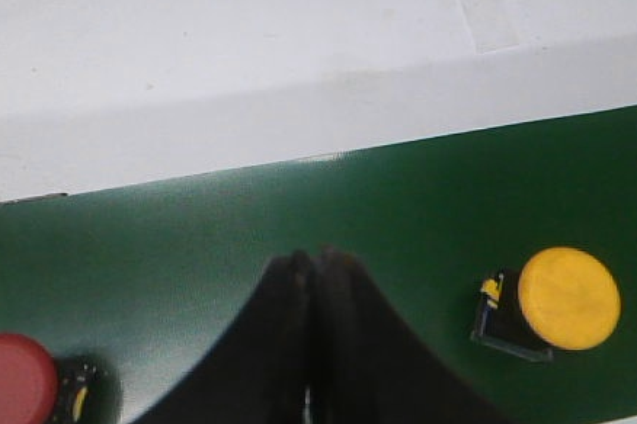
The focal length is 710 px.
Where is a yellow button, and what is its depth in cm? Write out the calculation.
Location: (569, 295)
Opposite edges: (569, 247), (569, 349)
Apparent size = 349 − 247 = 102 px
Real size ≈ 4.0 cm
Depth = focal length × real size / apparent size = 710 × 4.0 / 102 = 27.8 cm
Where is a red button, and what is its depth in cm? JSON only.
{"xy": [0, 381], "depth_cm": 24.7}
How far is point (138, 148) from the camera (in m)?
0.42
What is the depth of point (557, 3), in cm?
48.4
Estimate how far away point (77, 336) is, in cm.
31.6
